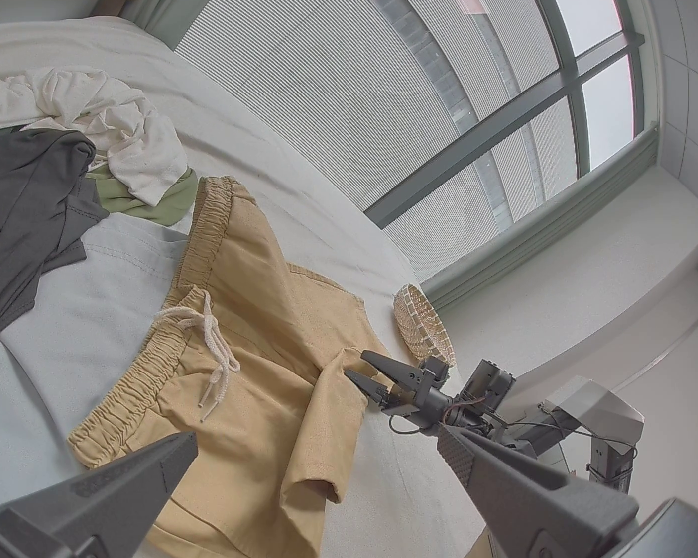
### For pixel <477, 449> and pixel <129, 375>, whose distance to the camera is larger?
That's pixel <129, 375>.

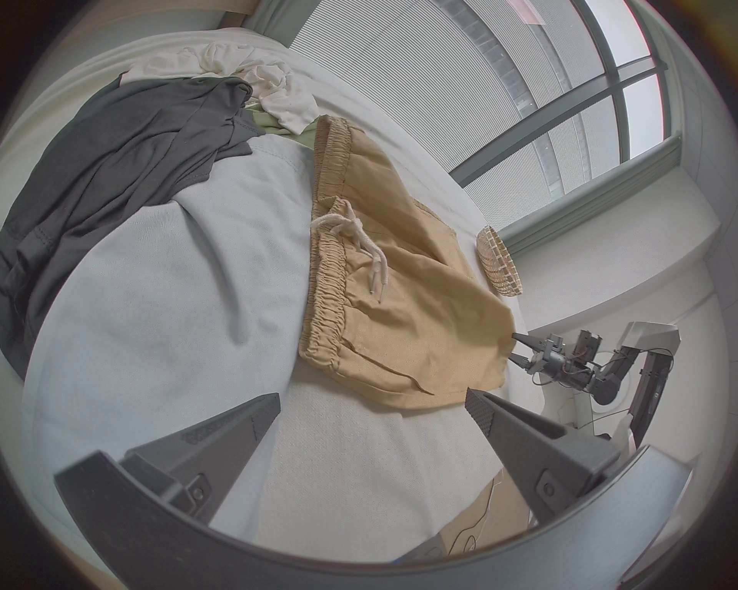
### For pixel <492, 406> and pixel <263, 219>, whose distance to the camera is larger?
That's pixel <263, 219>.

